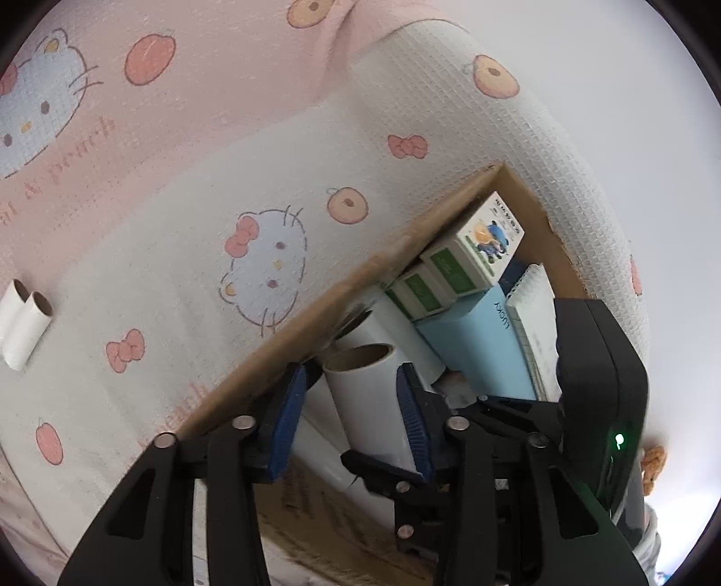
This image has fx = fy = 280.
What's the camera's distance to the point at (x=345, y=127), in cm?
~34.0cm
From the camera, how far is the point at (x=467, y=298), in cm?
~20.5cm
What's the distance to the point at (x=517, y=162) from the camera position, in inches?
~8.2in
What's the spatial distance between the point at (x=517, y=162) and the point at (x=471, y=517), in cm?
~27.8cm
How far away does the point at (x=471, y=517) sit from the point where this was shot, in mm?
~42mm
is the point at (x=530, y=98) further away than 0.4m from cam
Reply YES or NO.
NO
